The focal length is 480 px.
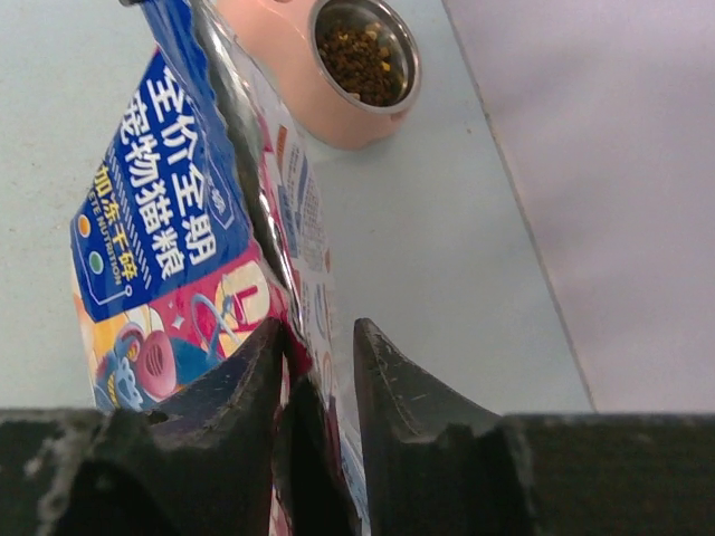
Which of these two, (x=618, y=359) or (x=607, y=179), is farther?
(x=618, y=359)

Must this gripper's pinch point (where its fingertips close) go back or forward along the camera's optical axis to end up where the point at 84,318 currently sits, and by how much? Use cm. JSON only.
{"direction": "forward", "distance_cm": 10.1}

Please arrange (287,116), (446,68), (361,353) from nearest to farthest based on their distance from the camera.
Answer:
(361,353) < (287,116) < (446,68)

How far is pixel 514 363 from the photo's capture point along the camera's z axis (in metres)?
0.587

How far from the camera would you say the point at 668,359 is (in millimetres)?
577

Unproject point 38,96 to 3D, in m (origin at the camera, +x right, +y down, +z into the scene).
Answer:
(-0.250, -0.134, 0.354)

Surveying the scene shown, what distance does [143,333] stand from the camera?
0.218m

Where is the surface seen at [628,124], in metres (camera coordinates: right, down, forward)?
(0.289, -0.154, 0.537)

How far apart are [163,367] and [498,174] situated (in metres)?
0.530

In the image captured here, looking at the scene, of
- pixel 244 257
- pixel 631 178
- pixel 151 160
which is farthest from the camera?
pixel 631 178

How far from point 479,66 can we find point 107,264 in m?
0.566

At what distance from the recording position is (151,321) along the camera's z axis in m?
0.214

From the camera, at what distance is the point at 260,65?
1.547 ft

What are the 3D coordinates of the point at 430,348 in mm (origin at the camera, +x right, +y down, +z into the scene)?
(76, 86, 520)

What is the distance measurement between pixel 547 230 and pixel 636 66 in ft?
0.683

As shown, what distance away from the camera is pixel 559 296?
659 millimetres

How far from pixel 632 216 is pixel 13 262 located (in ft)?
1.987

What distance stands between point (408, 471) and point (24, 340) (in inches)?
13.95

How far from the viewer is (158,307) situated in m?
0.211

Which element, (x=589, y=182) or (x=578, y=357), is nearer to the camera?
(x=589, y=182)

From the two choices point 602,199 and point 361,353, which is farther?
point 602,199

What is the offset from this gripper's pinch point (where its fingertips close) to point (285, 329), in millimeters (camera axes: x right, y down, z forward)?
(-9, 1, -3)

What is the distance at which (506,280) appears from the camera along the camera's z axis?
0.606m

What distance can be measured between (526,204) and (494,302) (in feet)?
0.504

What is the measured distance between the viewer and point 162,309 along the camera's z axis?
0.687 ft

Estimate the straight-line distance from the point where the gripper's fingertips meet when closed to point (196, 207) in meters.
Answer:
0.082

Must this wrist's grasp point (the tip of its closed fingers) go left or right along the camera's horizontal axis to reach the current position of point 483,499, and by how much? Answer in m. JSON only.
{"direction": "right", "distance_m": 0.025}
